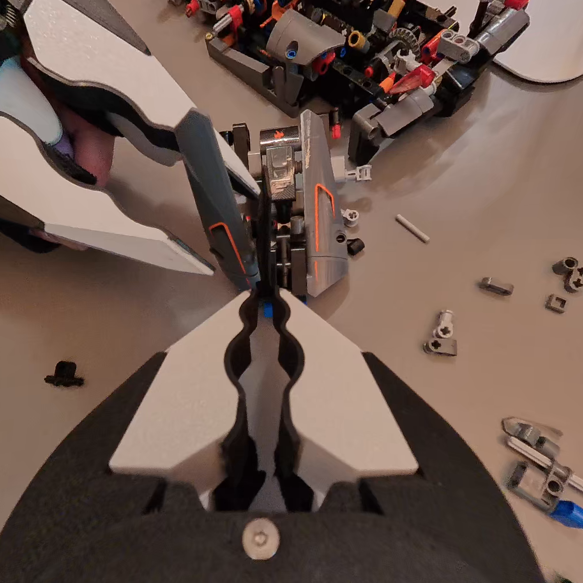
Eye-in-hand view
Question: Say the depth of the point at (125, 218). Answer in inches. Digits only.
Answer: 4.7

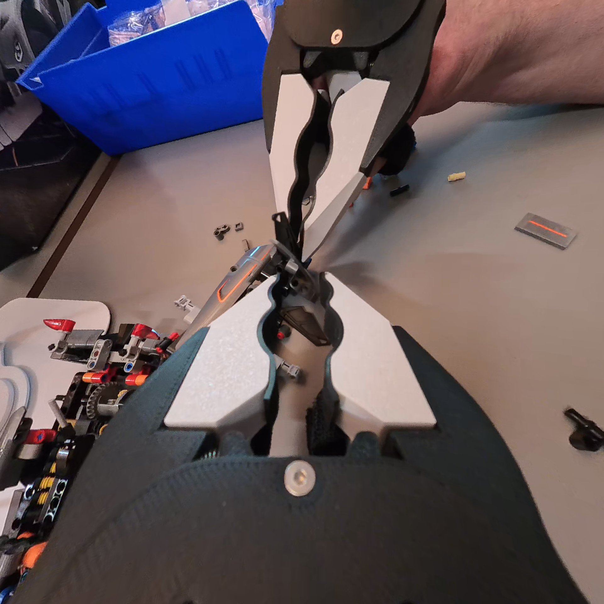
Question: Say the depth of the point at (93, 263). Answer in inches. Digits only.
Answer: 11.2

